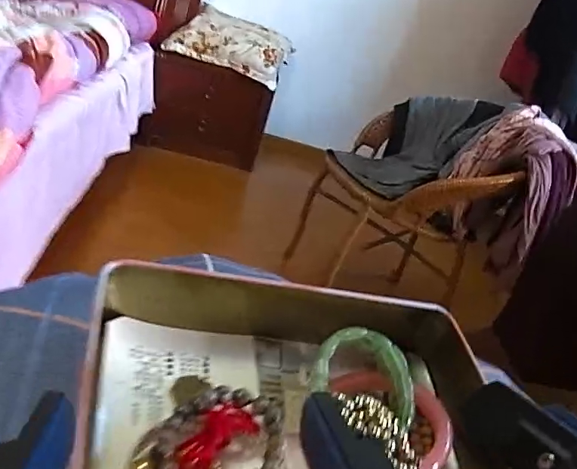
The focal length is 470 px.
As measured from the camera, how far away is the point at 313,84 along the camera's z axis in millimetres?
2269

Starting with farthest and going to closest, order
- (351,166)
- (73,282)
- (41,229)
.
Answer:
(351,166) → (41,229) → (73,282)

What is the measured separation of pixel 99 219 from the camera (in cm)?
139.2

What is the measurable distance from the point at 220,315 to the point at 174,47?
181.7 centimetres

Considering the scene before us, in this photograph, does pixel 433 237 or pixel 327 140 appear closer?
pixel 433 237

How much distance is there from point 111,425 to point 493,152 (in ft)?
3.467

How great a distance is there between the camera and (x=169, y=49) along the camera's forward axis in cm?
179.1

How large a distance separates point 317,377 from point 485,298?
1.810 meters

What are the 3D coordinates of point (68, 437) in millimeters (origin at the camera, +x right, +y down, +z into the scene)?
(-52, 50, 96)

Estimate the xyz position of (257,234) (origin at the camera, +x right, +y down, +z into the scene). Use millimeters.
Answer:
(-110, 0, 1629)

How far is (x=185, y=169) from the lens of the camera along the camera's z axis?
1900 millimetres

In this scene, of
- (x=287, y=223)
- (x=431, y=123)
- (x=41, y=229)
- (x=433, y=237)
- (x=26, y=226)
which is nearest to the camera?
(x=26, y=226)

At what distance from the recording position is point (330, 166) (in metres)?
1.220

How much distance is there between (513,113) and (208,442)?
1.131 meters

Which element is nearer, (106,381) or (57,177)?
(106,381)

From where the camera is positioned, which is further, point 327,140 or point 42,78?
point 327,140

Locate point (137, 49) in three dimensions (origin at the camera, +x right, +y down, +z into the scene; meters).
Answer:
(-0.554, -0.741, 1.648)

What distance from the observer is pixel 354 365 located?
0.255 m

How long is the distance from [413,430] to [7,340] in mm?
205

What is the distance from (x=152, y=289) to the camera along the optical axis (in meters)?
0.218

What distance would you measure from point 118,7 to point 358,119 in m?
1.313

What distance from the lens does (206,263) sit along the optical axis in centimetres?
32.0

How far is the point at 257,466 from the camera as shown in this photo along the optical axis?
0.170 metres
